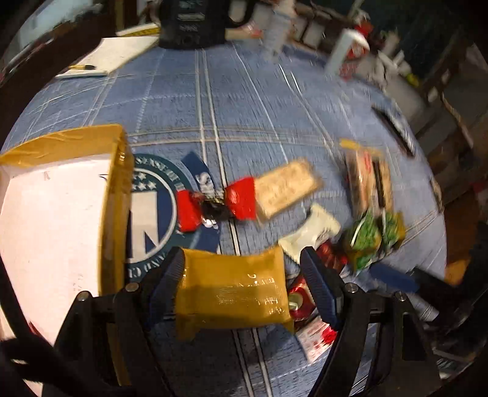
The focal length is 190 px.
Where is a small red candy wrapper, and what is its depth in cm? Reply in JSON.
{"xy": [239, 197], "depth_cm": 13.7}
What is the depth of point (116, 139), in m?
0.110
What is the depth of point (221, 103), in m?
0.212
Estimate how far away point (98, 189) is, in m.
0.130
